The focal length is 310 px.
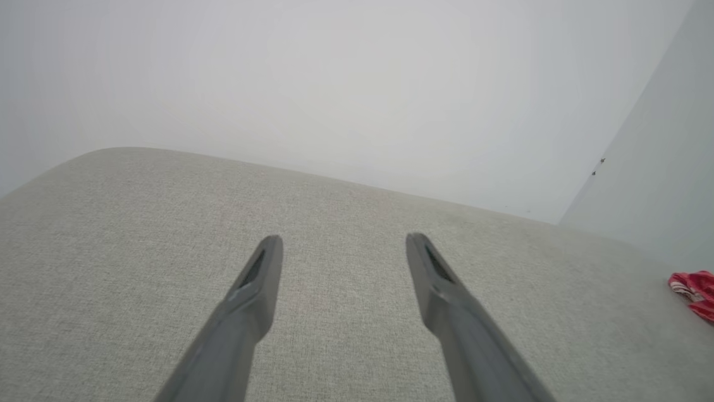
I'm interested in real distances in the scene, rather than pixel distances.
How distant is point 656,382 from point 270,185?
0.491 metres

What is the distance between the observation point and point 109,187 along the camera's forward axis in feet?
1.193

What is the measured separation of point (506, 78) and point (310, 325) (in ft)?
2.081

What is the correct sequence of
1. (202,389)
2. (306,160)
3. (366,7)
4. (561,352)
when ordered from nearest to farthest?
(202,389)
(561,352)
(366,7)
(306,160)

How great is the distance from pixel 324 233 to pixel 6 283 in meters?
0.279

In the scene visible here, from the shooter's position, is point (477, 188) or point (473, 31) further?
point (477, 188)

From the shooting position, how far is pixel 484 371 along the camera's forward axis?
61 mm

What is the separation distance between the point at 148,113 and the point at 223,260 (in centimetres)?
47.4

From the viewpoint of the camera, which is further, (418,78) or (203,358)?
(418,78)

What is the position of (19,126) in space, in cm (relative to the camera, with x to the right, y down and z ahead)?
(-67.7, -14.8, 56.7)

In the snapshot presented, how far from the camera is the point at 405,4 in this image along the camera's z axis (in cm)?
55.0

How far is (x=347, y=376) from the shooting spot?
23.0 cm

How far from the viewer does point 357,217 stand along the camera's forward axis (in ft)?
1.366

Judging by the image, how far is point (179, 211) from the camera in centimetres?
34.6

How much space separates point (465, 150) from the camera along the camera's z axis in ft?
2.355

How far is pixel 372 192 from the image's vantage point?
0.508 meters

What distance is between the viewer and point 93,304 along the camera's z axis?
8.91 inches

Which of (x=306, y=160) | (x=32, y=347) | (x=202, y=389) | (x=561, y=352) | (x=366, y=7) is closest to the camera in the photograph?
(x=202, y=389)

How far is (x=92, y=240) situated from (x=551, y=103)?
2.725 ft

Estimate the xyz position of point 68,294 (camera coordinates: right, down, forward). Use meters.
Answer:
(-0.224, 0.073, 0.227)

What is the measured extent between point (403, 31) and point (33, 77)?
2.292 ft

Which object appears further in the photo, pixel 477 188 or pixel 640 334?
pixel 477 188

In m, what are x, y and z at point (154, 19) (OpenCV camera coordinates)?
(-0.355, -0.319, 0.516)
